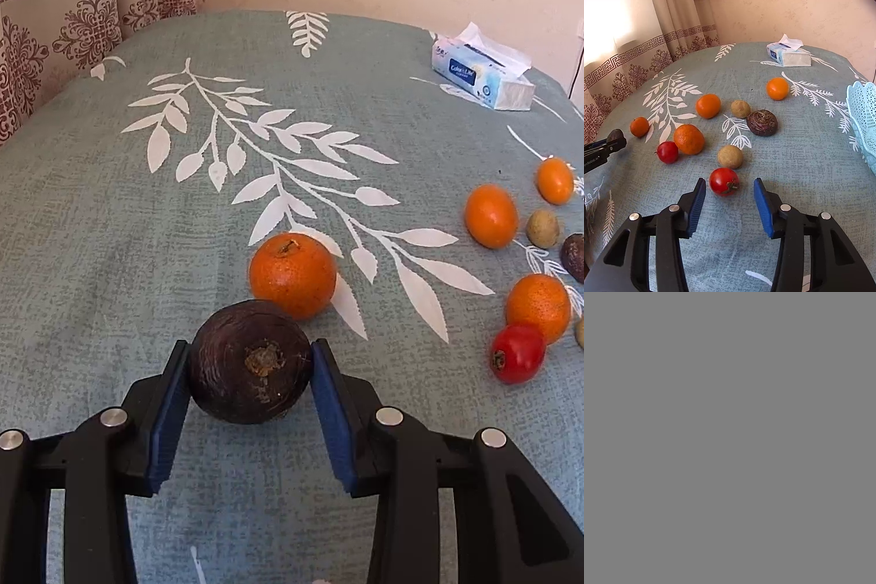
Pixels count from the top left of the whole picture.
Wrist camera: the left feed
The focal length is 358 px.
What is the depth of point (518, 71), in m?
0.302
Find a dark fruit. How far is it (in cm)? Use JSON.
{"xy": [248, 366], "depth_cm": 10.5}
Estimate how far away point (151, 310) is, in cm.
16.0
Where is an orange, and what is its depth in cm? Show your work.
Pixel: (293, 274)
Edge pixels: (255, 252), (333, 294)
Size in the image = √((333 − 255)² + (294 − 252)²) = 89 px
Actual size ≈ 3.8 cm
Distance = focal length × actual size / size in the image = 358 × 3.8 / 89 = 15.3 cm
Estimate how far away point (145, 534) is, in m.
0.095
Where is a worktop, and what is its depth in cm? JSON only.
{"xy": [79, 224], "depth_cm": 19.1}
